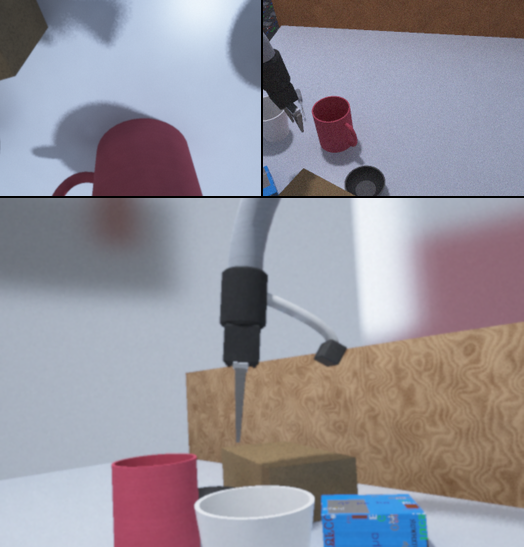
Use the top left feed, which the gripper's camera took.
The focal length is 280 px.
What's the depth of pixel (55,28) in this frame? Tell me briefly. Roughly 0.207 m.
distance from pixel (54,76) to pixel (55,28)? Tell me briefly. Looks like 0.040 m.
Can you tell how far pixel (204,103) is from the camera? Answer in a sentence. Pixel (204,103) sits about 0.247 m away.
Is pixel (84,119) nearer than 0.11 m to the camera or not? (yes/no) no
I need to know which of pixel (38,180) and pixel (54,76) is farther from the camera. Tell me briefly. Looks like pixel (38,180).
How far does the camera sit from pixel (164,96)? Answer in a sentence. That's 0.242 m.
Give the depth of pixel (204,89) relative to the camera. Tell me briefly. Around 0.239 m.
